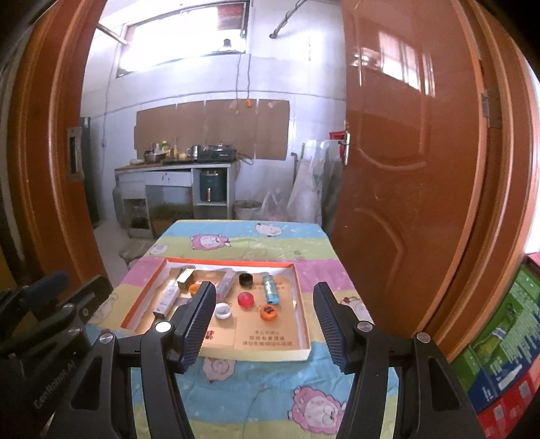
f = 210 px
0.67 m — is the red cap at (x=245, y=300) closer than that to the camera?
yes
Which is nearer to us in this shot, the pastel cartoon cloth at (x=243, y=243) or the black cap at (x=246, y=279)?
the black cap
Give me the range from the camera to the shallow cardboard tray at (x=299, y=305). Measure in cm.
roughly 35.6 cm
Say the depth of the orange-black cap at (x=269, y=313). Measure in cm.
roughly 33.7 cm
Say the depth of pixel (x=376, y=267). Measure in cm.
roughly 73.3 cm
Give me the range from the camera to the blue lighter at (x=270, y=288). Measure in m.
roughly 0.398 m
